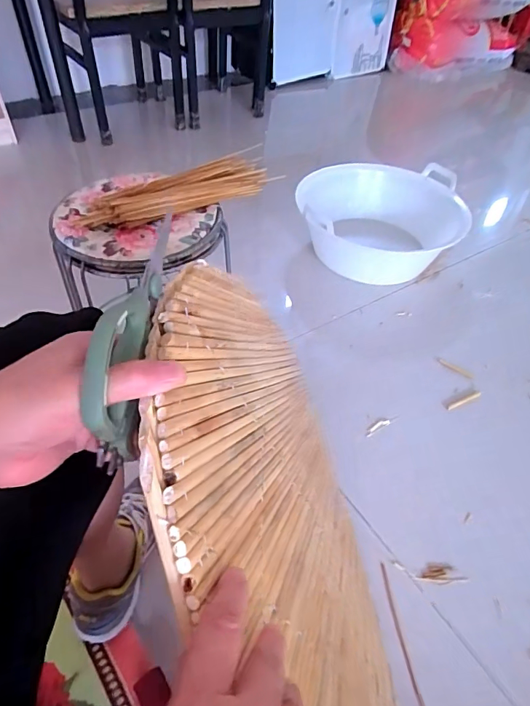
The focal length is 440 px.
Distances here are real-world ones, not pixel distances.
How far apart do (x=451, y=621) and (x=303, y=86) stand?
2.67 m

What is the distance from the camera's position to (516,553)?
72.0 cm

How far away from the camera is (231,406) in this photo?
0.35m

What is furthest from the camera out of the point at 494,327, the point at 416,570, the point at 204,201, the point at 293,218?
the point at 293,218

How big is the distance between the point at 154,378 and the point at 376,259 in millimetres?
943

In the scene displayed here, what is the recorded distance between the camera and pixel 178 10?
1700 millimetres

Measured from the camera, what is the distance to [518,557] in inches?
28.16

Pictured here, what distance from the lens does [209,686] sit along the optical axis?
0.17 meters

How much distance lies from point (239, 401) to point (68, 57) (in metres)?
1.98

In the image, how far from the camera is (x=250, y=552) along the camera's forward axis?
278mm

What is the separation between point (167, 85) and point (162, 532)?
8.804 ft

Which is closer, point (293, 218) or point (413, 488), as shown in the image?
point (413, 488)

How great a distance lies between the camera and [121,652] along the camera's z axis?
1.970 ft

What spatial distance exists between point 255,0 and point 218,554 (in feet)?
7.60

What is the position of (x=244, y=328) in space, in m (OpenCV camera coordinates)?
(-0.021, -0.026, 0.459)

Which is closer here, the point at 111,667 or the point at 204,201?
the point at 111,667

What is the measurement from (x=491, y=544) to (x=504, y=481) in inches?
5.08

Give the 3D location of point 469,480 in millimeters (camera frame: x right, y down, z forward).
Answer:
(377, 235, 809)

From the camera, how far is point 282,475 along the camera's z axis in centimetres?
41.1

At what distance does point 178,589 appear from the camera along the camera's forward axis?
0.21 m

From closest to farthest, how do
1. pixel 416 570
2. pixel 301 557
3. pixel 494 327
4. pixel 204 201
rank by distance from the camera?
pixel 301 557, pixel 416 570, pixel 204 201, pixel 494 327

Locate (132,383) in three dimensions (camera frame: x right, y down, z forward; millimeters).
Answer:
(-72, 16, 239)

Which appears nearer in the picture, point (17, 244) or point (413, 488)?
point (413, 488)
